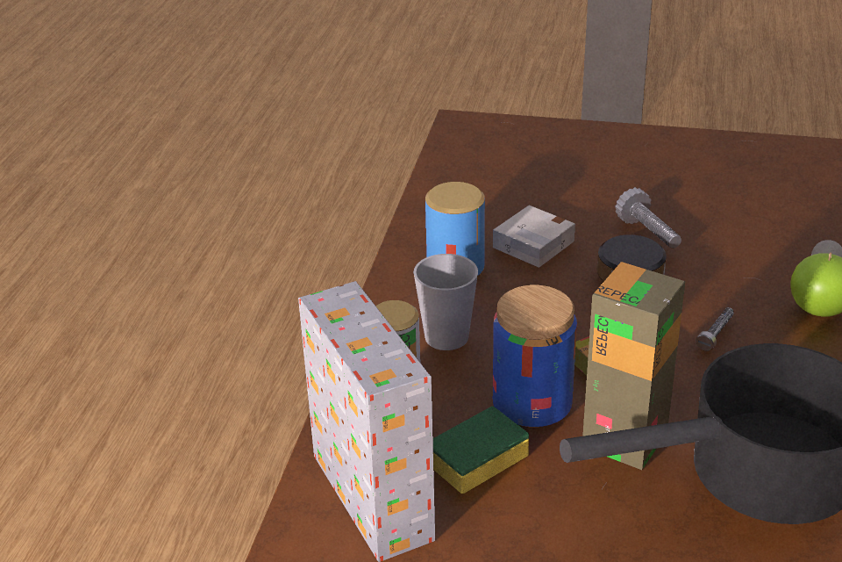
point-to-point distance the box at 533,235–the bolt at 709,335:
0.3 m
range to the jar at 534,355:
1.3 m
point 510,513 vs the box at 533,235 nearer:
point 510,513
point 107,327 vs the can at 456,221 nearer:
the can at 456,221
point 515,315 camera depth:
1.3 m
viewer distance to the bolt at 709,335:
1.4 m
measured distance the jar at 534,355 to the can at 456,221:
0.3 m
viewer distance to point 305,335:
1.2 m
